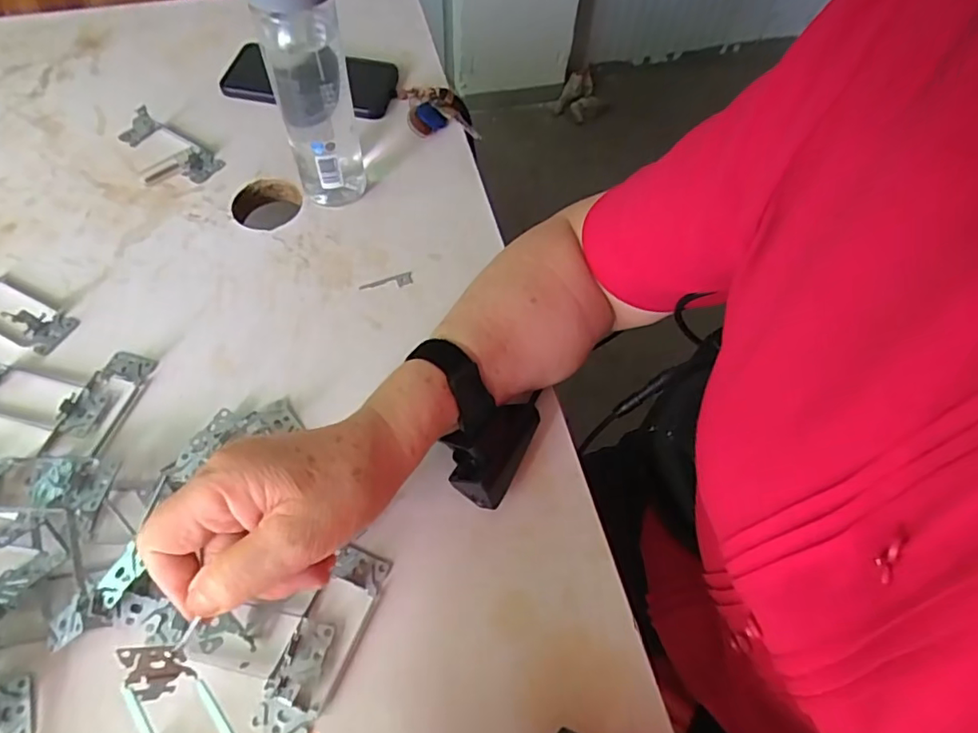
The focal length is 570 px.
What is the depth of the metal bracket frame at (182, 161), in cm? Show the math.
Endpoints: (135, 110), (223, 167)
Physical span ≈ 9.6 cm
Apparent span = √((223 − 135)² + (167 − 110)²) = 105 px
Distance from the camera = focal length × physical span / apparent span = 570 × 9.6 / 105 = 52.1 cm
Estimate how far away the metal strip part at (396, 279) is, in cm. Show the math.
Endpoints: (360, 290), (412, 276)
Physical span ≈ 4.4 cm
Apparent span = √((412 − 360)² + (290 − 276)²) = 54 px
Distance from the camera = focal length × physical span / apparent span = 570 × 4.4 / 54 = 46.4 cm
